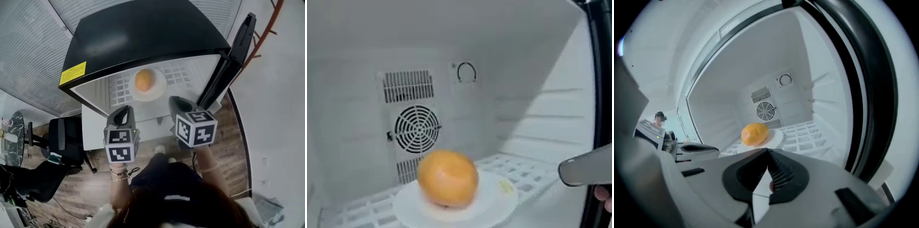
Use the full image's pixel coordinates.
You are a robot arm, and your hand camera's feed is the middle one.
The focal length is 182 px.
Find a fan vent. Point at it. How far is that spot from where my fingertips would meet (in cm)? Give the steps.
Where the fingertips would meet: at (450, 225), depth: about 11.0 cm
Fan vent: at (416, 128), depth: about 30.0 cm
Ahead = object depth - fingertip depth = 30.0 - 11.0 = 19.0 cm
Right of the fingertips: about -4.3 cm
Down from the fingertips: about -7.6 cm
Distance = sqrt(ahead^2 + right^2 + down^2) = sqrt(19.0^2 + (-4.3)^2 + (-7.6)^2) = 20.9 cm
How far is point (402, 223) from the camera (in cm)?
19.1
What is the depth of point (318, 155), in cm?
24.0
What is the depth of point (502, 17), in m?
0.199
